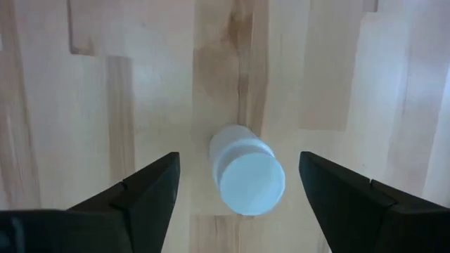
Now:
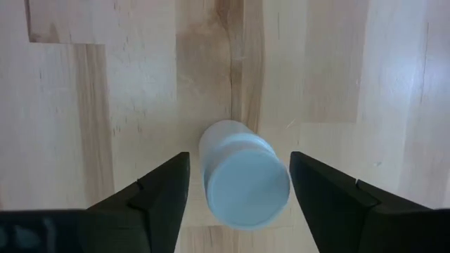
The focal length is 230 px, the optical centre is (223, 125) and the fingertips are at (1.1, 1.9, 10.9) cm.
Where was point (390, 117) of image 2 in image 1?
[376, 126]
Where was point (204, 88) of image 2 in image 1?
[216, 97]
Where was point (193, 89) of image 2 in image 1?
[206, 97]
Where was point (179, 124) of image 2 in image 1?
[193, 127]
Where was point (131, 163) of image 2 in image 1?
[151, 157]
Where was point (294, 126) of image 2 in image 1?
[293, 131]
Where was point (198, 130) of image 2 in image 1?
[209, 132]
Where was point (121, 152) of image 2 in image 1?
[142, 149]
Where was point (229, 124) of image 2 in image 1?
[236, 128]
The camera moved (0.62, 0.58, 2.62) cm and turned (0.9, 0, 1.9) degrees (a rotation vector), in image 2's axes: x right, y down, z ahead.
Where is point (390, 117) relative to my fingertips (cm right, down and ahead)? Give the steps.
Same point in image 1: (376, 126)
Lens distortion: small
Corrected for the turn = (376, 126) rotated by (-0.9, 0, -1.9) degrees = (376, 125)
Shift in x = 376 - 390 = -14 px
Pixels from centre = 376 - 223 = 153 px
Depth = (focal length · move right - pixels from centre · move ahead) / shift = (230 · 0.62 - 153 · 2.62) / (-14) = (142.6 - 400.86) / (-14) = -258.26 / (-14) = 18.4 cm
Right of the camera = (x - centre x) · depth / focal length = (390 - 223) · 18.4 / 230 = 13.4 cm
Down from the camera = (y - centre y) · depth / focal length = (117 - 125) · 18.4 / 230 = -0.6 cm
Offset = (right, down, depth) - fingertips = (13.4, -0.6, 18.4) - (1.1, 1.9, 10.9) = (12.3, -2.5, 7.5) cm
If I closed now, would that point be between the fingertips? no
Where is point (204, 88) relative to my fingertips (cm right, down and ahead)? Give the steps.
Same point in image 1: (216, 97)
Lens distortion: small
Corrected for the turn = (216, 97) rotated by (-0.9, 0, -1.9) degrees = (215, 101)
Shift in y = 101 - 88 = 13 px
Pixels from centre = 101 - 125 = -24 px
Depth = (focal length · move down - pixels from centre · move ahead) / shift = (230 · 0.58 - (-24) · 2.62) / 13 = (133.4 - (-62.88)) / 13 = 196.28 / 13 = 15.1 cm
Right of the camera = (x - centre x) · depth / focal length = (204 - 223) · 15.1 / 230 = -1.2 cm
Down from the camera = (y - centre y) · depth / focal length = (88 - 125) · 15.1 / 230 = -2.4 cm
Offset = (right, down, depth) - fingertips = (-1.2, -2.4, 15.1) - (1.1, 1.9, 10.9) = (-2.3, -4.3, 4.2) cm
If I closed now, would that point be between the fingertips? no
